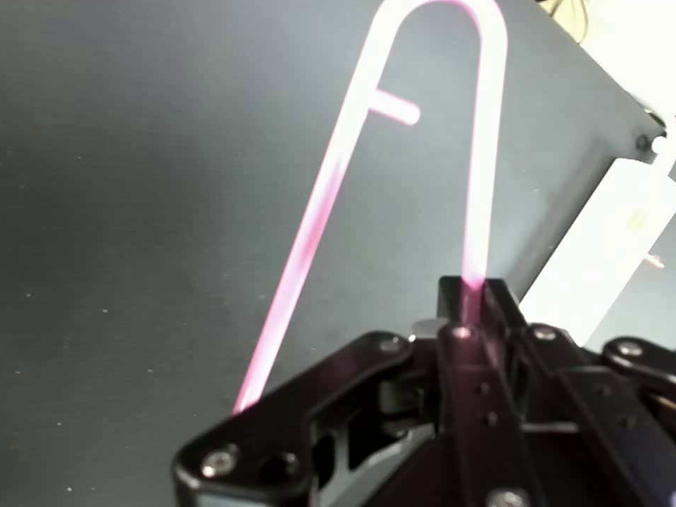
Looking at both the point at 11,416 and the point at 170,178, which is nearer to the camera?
the point at 170,178

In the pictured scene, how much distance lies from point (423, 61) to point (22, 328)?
32.5 cm

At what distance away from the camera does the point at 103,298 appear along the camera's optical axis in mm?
367

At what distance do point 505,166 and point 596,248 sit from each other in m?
0.110

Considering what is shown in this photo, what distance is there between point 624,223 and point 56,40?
1.359 feet

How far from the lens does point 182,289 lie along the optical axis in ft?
1.234

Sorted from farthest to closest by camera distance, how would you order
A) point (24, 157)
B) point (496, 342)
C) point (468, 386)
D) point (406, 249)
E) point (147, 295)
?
point (406, 249) > point (147, 295) > point (24, 157) > point (496, 342) > point (468, 386)

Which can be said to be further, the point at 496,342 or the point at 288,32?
the point at 288,32

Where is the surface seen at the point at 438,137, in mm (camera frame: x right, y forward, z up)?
(74, 377, 86)

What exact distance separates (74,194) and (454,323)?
28.9cm

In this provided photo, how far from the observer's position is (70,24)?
0.308 metres

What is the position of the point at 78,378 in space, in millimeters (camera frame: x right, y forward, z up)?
(-183, 383, -89)

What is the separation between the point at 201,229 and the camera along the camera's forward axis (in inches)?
14.33

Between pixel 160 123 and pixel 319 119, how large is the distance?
0.331ft

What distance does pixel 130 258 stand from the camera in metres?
0.361

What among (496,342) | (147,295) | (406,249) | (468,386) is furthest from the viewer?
(406,249)

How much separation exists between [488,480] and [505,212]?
36.5 cm

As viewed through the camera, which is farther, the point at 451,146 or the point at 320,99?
the point at 451,146

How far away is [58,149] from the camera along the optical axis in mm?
329

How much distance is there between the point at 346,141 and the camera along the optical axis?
15.9cm

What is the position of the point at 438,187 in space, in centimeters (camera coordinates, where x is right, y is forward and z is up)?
(7.7, 39.1, 5.1)

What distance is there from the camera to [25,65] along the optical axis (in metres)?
0.311

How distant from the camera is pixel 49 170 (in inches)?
13.08
